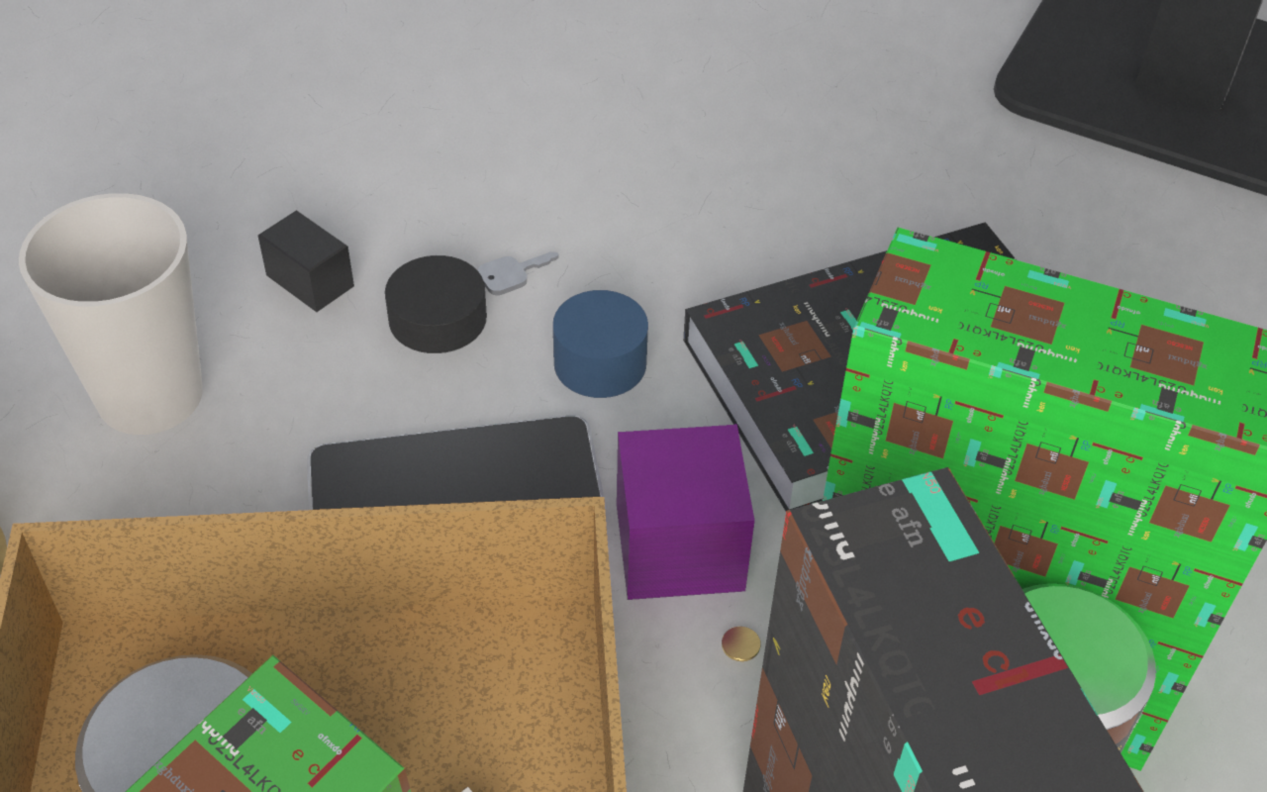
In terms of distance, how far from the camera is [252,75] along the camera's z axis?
1.026 metres

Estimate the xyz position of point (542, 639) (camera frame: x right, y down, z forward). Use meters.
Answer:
(-0.043, 0.114, 0.747)

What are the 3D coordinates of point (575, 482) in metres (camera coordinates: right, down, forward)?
(-0.029, 0.044, 0.802)

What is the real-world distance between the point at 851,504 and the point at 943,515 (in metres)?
0.031

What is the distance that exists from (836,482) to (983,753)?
18.8 centimetres

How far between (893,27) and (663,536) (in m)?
0.495

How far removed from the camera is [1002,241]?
938mm

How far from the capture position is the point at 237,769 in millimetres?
594

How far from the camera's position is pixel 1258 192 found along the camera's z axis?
968 millimetres

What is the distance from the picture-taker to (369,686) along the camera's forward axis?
728 mm

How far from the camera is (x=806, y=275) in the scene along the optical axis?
34.56 inches

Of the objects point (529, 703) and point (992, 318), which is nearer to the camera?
point (992, 318)

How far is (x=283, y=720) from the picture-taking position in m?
0.606

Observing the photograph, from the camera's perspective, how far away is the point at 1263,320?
0.899m

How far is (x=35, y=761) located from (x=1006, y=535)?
430 mm

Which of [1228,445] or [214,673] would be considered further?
[214,673]

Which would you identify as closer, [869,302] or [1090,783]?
[1090,783]
